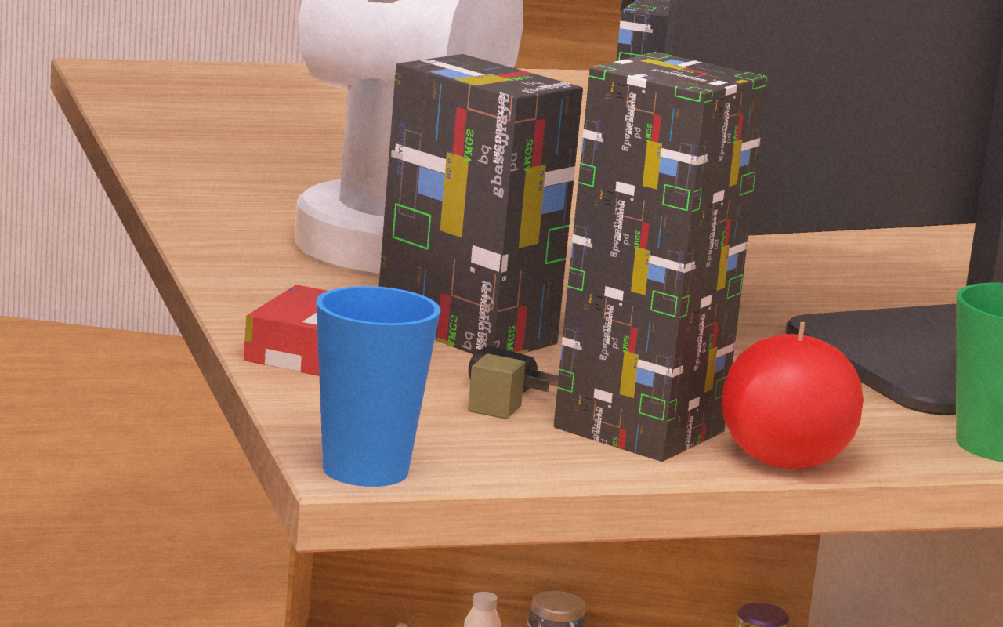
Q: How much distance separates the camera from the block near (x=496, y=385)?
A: 1.46 m
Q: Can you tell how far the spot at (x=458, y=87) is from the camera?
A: 1.54 m
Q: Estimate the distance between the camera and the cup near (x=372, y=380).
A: 1.32 m
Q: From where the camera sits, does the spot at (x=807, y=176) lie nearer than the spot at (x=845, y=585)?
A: yep
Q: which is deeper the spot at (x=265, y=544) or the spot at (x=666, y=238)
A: the spot at (x=265, y=544)
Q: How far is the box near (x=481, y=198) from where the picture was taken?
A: 1.54 m
